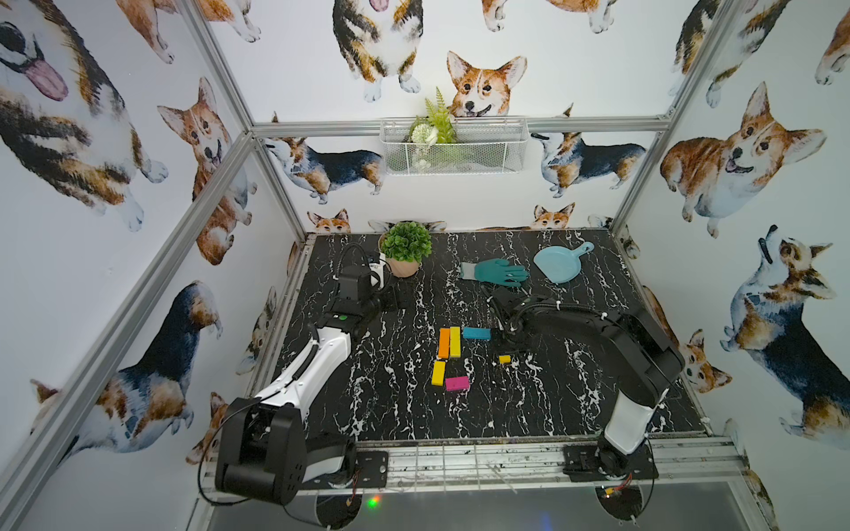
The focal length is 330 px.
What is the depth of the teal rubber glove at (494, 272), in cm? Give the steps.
Edge pixels: (460, 269), (528, 274)
True span ≈ 22.9 cm
Apparent span = √((528 - 460)² + (274 - 269)²) = 68 px
Distance from the camera = focal length · true span / apparent span = 330 · 22.9 / 68 = 111.1 cm
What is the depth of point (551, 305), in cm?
63.9
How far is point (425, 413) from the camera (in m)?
0.838
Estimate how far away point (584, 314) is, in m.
0.584
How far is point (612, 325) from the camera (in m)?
0.526
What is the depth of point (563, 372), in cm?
90.0
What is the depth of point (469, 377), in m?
0.892
